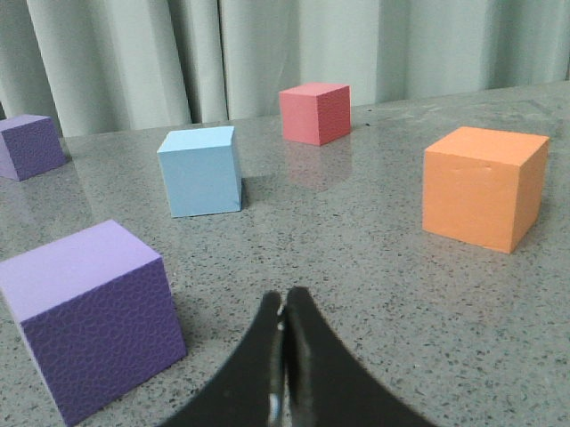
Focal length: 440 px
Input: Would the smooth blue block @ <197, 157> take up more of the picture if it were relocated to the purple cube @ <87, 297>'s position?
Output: yes
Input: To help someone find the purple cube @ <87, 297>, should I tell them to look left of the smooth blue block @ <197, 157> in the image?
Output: yes
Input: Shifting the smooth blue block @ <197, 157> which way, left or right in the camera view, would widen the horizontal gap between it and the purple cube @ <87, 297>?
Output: right
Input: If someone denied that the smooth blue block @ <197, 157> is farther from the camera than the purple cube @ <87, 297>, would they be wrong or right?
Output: wrong
